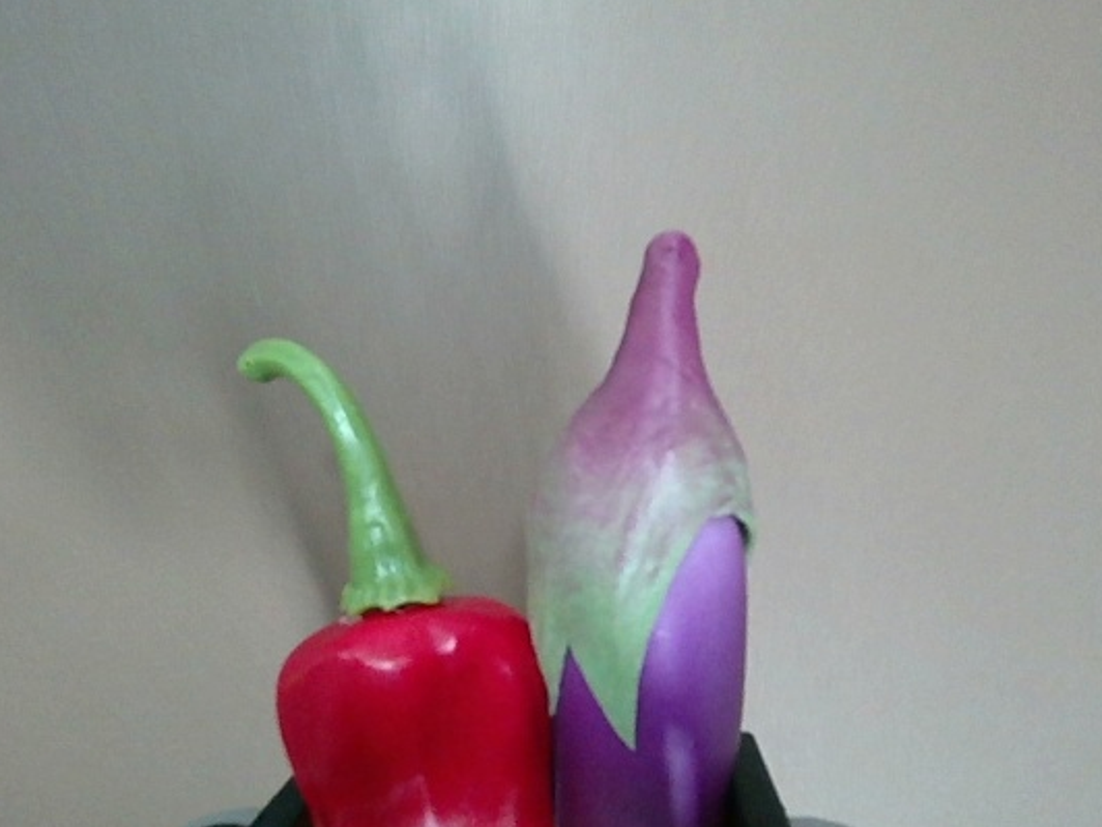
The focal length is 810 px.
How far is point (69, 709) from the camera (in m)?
0.212
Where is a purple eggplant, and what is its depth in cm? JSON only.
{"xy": [643, 504], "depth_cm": 11.4}
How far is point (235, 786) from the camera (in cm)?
22.1
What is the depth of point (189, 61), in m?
0.195
